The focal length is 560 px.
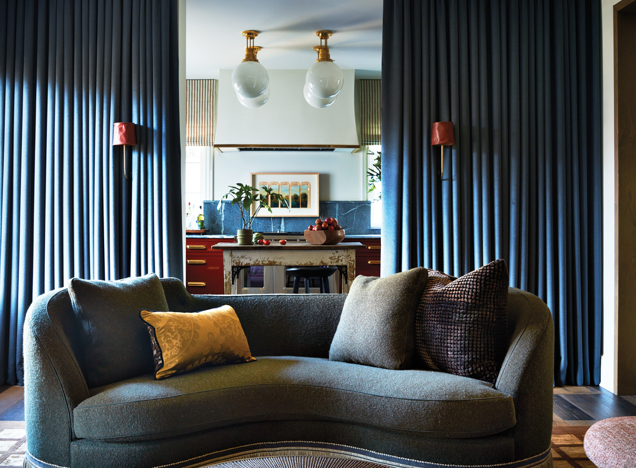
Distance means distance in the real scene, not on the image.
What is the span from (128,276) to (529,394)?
8.70 feet

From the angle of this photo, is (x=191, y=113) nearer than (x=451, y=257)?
No

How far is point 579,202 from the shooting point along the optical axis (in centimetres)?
382

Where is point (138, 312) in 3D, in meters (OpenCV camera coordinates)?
(-0.76, 0.33, 2.32)

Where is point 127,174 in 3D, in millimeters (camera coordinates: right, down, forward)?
(-1284, -398, 3701)

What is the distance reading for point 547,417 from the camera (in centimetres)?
210

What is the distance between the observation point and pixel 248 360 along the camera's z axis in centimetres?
241

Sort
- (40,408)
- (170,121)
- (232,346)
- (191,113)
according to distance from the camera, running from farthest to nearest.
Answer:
(191,113)
(170,121)
(232,346)
(40,408)

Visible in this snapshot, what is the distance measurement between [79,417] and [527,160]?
316 centimetres

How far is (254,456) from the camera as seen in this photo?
208 cm

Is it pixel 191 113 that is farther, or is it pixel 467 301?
pixel 191 113

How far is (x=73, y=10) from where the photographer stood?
12.2 ft

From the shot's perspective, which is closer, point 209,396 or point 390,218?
point 209,396

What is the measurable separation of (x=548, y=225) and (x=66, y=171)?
10.6 ft

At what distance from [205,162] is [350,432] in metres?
5.11

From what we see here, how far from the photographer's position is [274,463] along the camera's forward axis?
1.53 metres

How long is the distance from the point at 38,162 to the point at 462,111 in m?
2.86

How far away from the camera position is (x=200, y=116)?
6603 millimetres

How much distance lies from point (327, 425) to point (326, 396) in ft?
0.37

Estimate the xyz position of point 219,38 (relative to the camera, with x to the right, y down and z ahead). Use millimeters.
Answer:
(-915, -1817, 5171)

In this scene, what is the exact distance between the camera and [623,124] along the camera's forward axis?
11.9 feet

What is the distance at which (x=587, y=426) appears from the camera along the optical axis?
298 cm

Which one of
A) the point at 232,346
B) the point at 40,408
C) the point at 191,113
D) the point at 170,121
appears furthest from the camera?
the point at 191,113
